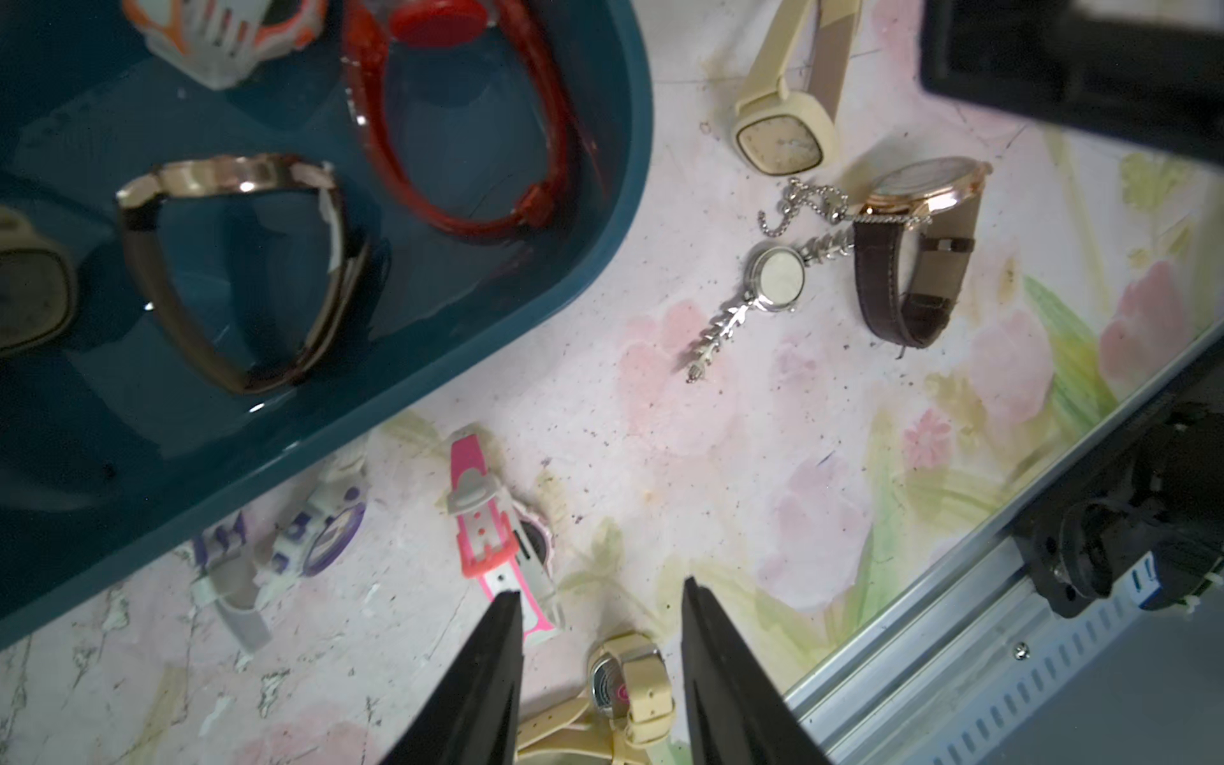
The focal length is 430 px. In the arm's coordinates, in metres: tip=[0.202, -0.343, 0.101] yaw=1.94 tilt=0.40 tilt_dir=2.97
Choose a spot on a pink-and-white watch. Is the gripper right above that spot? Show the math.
Pink-and-white watch: at (497, 522)
Where the gripper would land: (558, 471)
Offset right in the image ≈ -0.024 m
Offset up in the image ≈ -0.005 m
Image right, in the arm's axes = (cos(yaw), sin(yaw)) = (cos(1.94), sin(1.94)) = (-0.361, 0.933)
Image up, in the arm's axes = (-sin(yaw), cos(yaw)) = (-0.933, -0.361)
Move = offset right · image right + offset up · image up = -0.024 · (-0.361, 0.933) + (-0.005) · (-0.933, -0.361) = (0.013, -0.021) m
Target = tip + move = (0.202, -0.343) + (0.013, -0.021) = (0.215, -0.364) m
Length of the move = √(0.013² + (-0.021)²) = 0.025 m
Lined up (within 0.02 m)? 0.025 ≥ 0.02, so no
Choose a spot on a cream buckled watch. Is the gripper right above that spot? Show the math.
Cream buckled watch: at (630, 672)
Where the gripper would land: (558, 471)
Offset right in the image ≈ 0.021 m
Offset up in the image ≈ -0.057 m
Image right, in the arm's axes = (cos(yaw), sin(yaw)) = (cos(1.94), sin(1.94)) = (-0.361, 0.933)
Image up, in the arm's axes = (-sin(yaw), cos(yaw)) = (-0.933, -0.361)
Move = offset right · image right + offset up · image up = 0.021 · (-0.361, 0.933) + (-0.057) · (-0.933, -0.361) = (0.046, 0.040) m
Target = tip + move = (0.202, -0.343) + (0.046, 0.040) = (0.248, -0.303) m
Length of the move = √(0.046² + 0.040²) = 0.061 m
Lined up (within 0.02 m)? 0.061 ≥ 0.02, so no
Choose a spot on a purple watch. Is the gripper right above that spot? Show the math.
Purple watch: at (319, 537)
Where the gripper would land: (558, 471)
Offset right in the image ≈ -0.080 m
Offset up in the image ≈ -0.005 m
Image right, in the arm's axes = (cos(yaw), sin(yaw)) = (cos(1.94), sin(1.94)) = (-0.361, 0.933)
Image up, in the arm's axes = (-sin(yaw), cos(yaw)) = (-0.933, -0.361)
Move = offset right · image right + offset up · image up = -0.080 · (-0.361, 0.933) + (-0.005) · (-0.933, -0.361) = (0.034, -0.073) m
Target = tip + move = (0.202, -0.343) + (0.034, -0.073) = (0.236, -0.416) m
Length of the move = √(0.034² + (-0.073)²) = 0.081 m
Lined up (within 0.02 m)? 0.081 ≥ 0.02, so no
